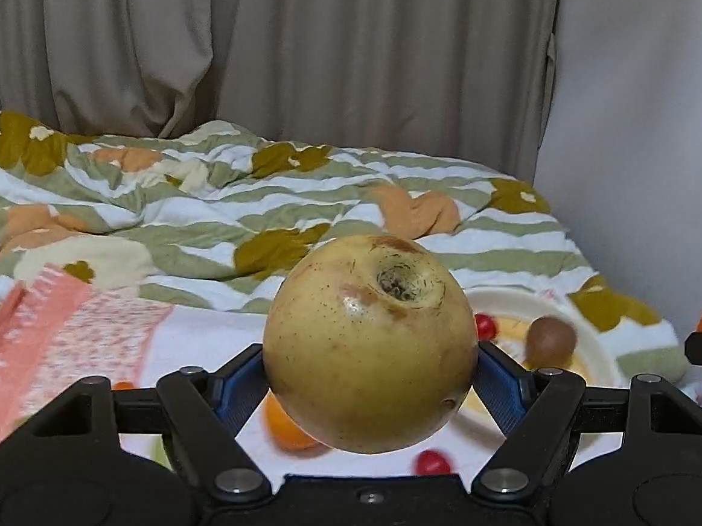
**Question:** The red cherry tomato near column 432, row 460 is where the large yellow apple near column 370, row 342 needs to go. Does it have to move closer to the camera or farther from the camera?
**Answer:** farther

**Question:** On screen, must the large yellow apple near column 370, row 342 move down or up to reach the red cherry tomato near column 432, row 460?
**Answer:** down

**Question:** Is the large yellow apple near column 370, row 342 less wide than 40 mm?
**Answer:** no

